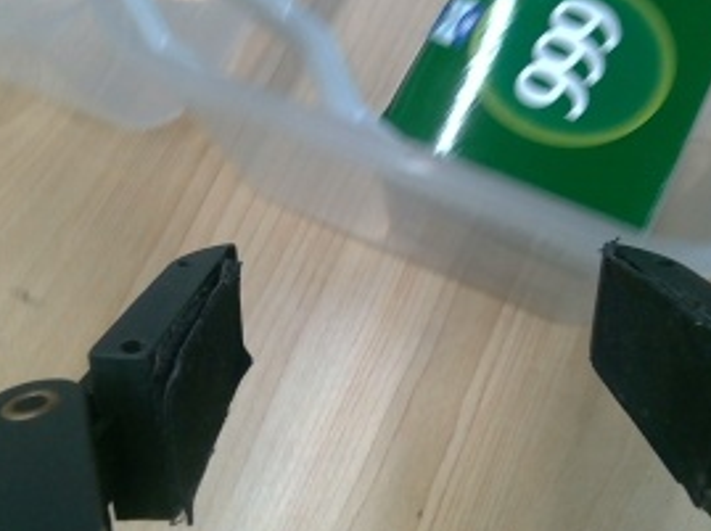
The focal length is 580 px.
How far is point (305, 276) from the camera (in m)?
0.231
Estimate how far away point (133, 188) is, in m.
0.251
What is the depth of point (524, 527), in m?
0.196
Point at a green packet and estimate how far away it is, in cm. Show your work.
Location: (559, 77)
Edges: (447, 8), (693, 117)
Size in the image = √((693 - 447)² + (117 - 8)²) = 269 px
Real size ≈ 8.3 cm
Depth = focal length · real size / size in the image = 580 · 8.3 / 269 = 17.9 cm
